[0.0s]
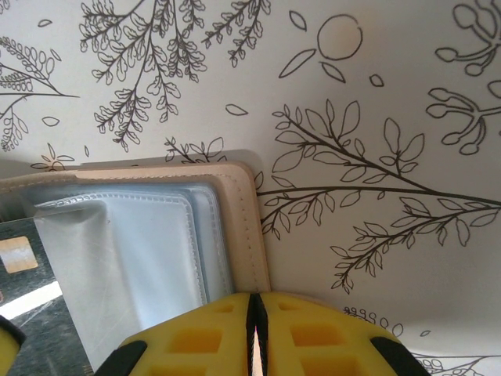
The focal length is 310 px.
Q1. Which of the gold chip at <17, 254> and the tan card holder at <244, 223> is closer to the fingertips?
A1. the tan card holder

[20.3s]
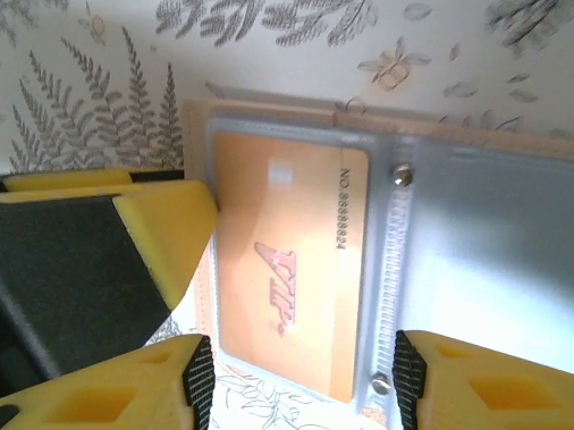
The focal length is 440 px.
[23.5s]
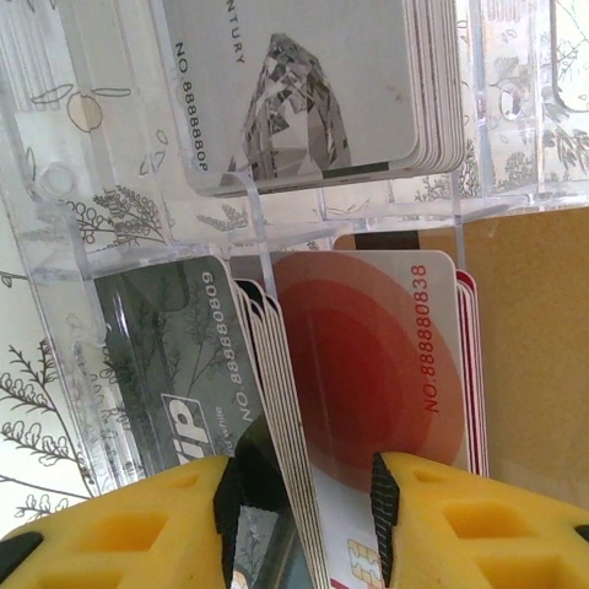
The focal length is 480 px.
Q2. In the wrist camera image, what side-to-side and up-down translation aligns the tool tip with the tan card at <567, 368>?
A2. right 4.4 cm / up 2.6 cm

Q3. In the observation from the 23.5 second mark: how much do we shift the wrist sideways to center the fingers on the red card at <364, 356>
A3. right 1.1 cm

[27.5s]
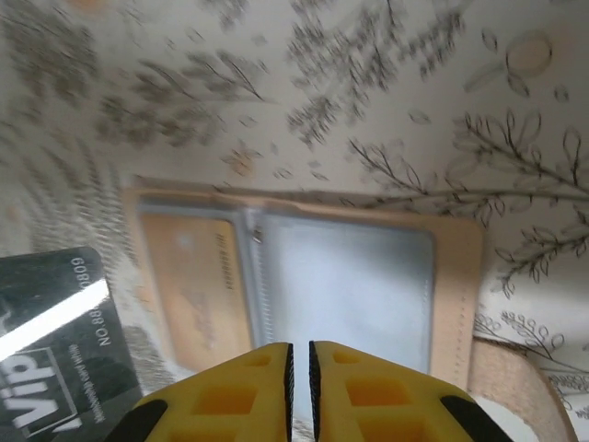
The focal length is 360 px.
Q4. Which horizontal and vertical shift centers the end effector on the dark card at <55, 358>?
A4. left 6.7 cm / down 0.3 cm

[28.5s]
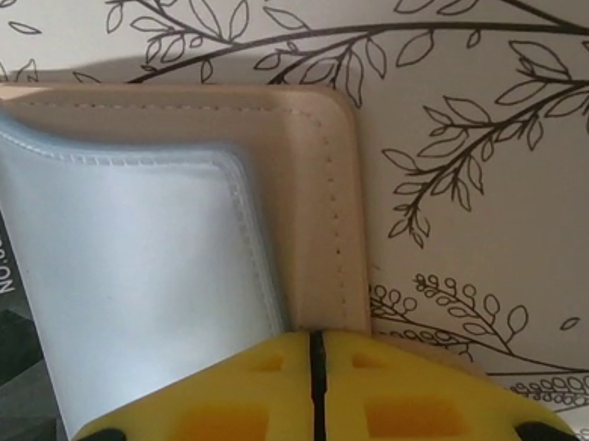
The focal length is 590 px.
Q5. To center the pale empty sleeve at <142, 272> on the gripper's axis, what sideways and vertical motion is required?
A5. left 2.7 cm / up 1.4 cm

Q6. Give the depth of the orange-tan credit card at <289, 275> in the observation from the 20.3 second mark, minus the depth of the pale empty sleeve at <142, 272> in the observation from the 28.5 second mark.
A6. 5.4 cm

